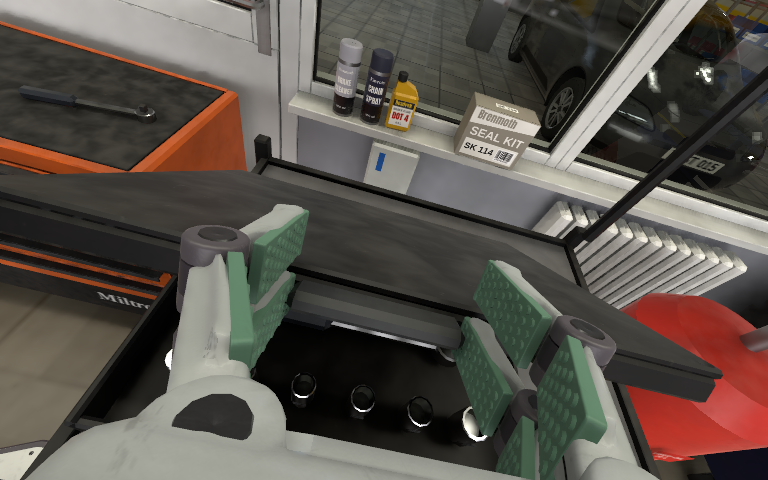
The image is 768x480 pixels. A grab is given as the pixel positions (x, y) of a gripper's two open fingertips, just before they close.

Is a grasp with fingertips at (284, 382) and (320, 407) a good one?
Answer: Yes

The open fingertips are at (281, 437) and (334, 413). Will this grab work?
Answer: No

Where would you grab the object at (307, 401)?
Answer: [[279, 393], [324, 396]]

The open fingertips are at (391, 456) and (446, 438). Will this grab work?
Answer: No

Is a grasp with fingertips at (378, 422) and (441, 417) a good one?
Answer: Yes

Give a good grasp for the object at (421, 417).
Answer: [[397, 395], [424, 441]]

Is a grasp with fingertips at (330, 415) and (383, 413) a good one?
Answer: Yes

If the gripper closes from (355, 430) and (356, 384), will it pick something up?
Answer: Yes

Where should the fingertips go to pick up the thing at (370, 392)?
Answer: [[340, 391], [375, 422]]

